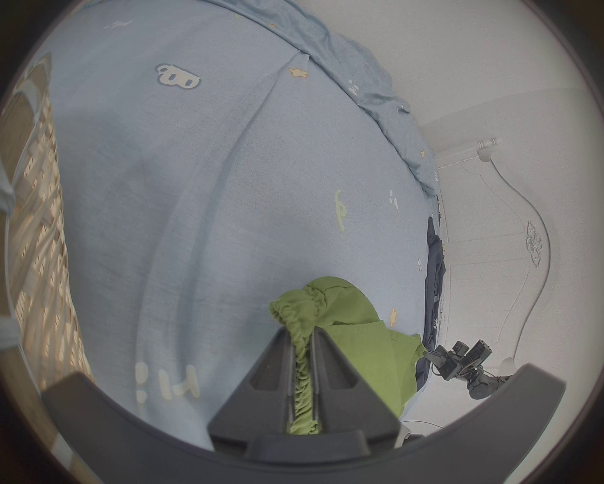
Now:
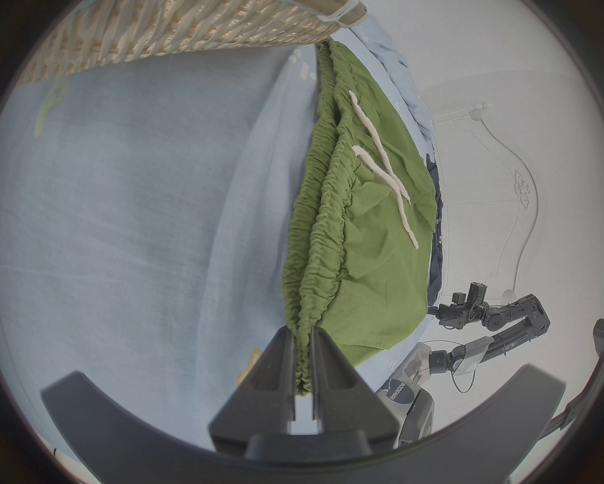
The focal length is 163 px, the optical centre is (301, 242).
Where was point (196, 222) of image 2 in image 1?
out of view
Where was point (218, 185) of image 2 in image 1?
out of view
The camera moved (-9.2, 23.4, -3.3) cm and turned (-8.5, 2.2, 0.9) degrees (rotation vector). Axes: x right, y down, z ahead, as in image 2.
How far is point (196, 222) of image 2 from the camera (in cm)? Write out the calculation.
Match in image 1: out of view, so can't triangulate
Estimated depth ≈ 6.7 cm
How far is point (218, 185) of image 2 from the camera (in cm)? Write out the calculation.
Match in image 1: out of view, so can't triangulate
Estimated depth ≈ 7.3 cm
